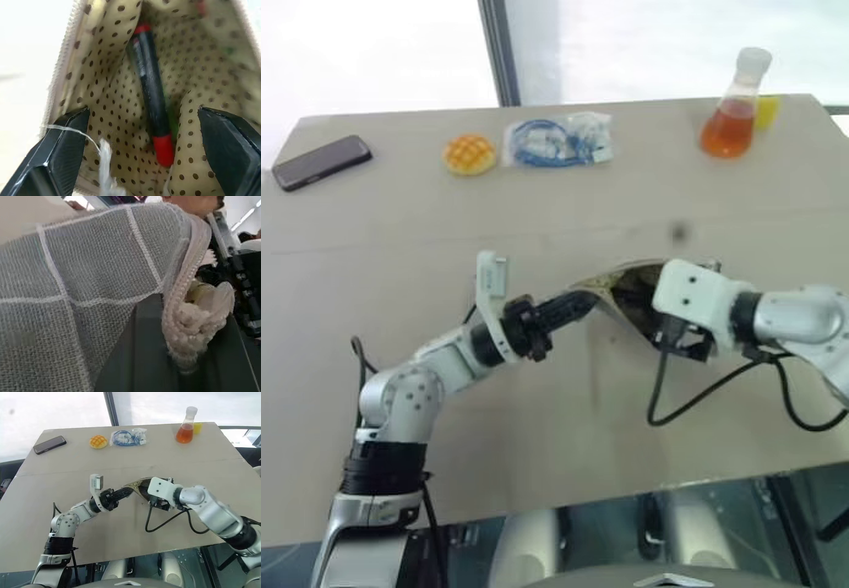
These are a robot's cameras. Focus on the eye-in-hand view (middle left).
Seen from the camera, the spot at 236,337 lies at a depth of 0.069 metres.
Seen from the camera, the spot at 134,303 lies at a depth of 0.107 metres.
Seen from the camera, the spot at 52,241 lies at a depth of 0.131 metres.
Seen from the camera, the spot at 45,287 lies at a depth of 0.114 metres.
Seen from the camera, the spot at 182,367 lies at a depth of 0.067 metres.
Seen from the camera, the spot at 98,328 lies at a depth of 0.104 metres.
